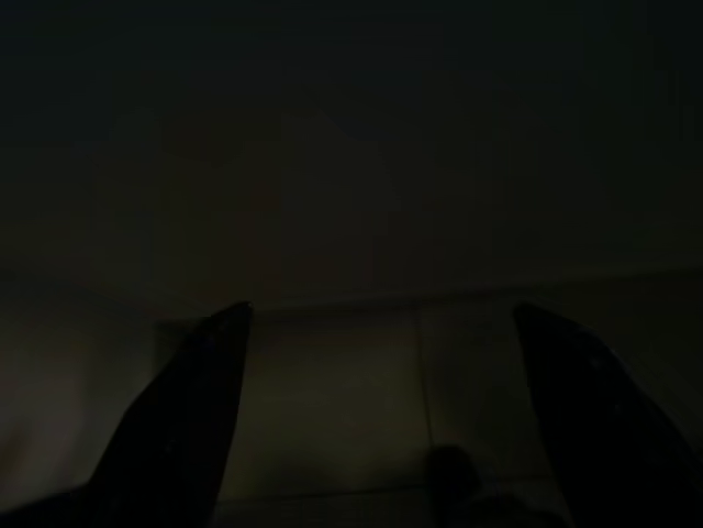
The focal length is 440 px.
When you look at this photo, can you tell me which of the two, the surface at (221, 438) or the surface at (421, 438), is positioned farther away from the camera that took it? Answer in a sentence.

Of the surface at (221, 438) and the surface at (421, 438), the one sitting further away is the surface at (421, 438).

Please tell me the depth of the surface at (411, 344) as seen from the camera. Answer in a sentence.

The distance between the lens and the surface at (411, 344) is 66.3 centimetres.

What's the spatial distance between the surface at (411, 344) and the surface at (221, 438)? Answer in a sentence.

Going straight from the surface at (411, 344) to the surface at (221, 438) covers 59.3 centimetres.

